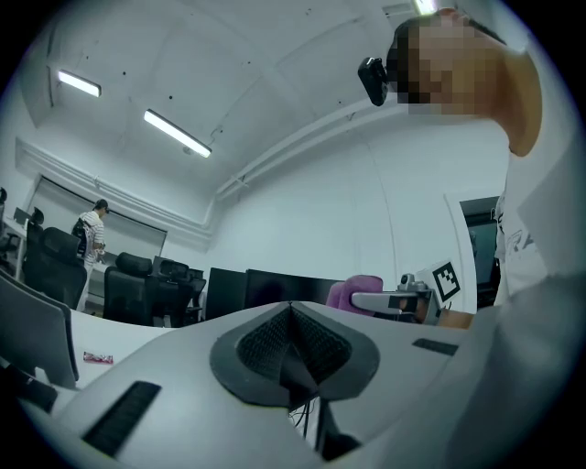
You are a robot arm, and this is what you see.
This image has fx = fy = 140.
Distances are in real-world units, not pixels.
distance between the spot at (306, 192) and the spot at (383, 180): 0.945 m
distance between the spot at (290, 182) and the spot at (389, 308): 2.118 m
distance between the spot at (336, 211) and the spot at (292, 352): 1.367 m
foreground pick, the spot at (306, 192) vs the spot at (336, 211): the spot at (336, 211)
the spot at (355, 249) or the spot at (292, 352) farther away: the spot at (355, 249)
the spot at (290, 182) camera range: 2.072 m
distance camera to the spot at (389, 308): 0.174 m
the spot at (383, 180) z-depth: 1.179 m
